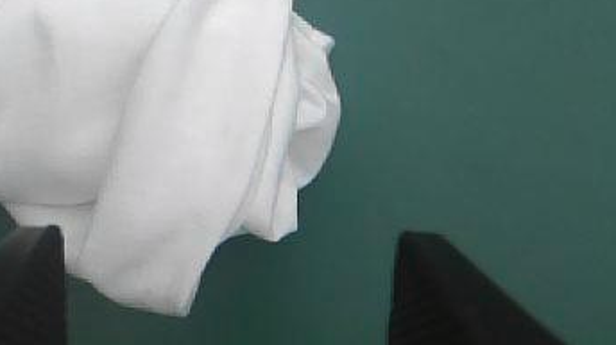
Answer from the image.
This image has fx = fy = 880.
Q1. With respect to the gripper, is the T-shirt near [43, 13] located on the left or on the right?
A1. left

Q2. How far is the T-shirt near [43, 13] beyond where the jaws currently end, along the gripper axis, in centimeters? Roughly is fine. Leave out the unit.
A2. 13

